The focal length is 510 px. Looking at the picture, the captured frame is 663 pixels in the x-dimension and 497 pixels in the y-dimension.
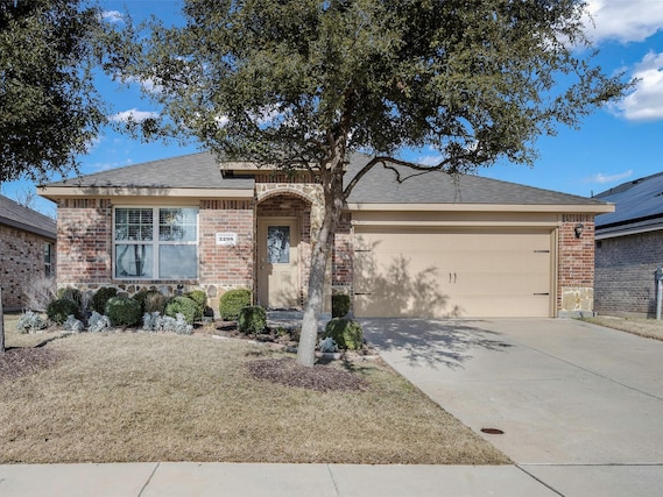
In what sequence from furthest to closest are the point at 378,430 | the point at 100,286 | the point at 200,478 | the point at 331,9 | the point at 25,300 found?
1. the point at 25,300
2. the point at 100,286
3. the point at 331,9
4. the point at 378,430
5. the point at 200,478

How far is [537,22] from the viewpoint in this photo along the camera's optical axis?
588 centimetres

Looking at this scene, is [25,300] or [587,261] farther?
[25,300]

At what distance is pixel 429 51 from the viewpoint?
5906 mm

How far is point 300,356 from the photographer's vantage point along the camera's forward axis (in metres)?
6.77

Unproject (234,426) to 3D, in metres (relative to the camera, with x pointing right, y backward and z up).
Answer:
(-0.88, -4.69, -1.63)

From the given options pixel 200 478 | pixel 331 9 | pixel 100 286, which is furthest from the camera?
pixel 100 286

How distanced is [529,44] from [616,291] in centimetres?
1327

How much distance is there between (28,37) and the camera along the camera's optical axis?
20.0 feet

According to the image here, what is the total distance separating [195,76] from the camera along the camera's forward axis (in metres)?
6.28

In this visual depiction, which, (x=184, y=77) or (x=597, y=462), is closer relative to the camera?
(x=597, y=462)

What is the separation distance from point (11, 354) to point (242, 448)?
422cm

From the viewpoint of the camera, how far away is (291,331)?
9.77 meters

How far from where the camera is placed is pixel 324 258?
6.80 m

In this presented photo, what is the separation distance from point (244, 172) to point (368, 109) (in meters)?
5.95

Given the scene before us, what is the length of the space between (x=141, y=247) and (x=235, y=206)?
7.45 feet

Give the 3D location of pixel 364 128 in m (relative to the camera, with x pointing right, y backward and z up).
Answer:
(0.44, -7.05, 1.64)

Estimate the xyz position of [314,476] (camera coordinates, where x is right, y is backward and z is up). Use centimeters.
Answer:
(-13, -382, -169)

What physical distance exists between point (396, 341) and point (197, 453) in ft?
19.0

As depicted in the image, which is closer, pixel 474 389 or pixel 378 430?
pixel 378 430

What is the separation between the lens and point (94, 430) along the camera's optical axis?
14.8 feet

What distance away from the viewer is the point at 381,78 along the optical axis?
18.7ft

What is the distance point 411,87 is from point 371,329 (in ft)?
19.3
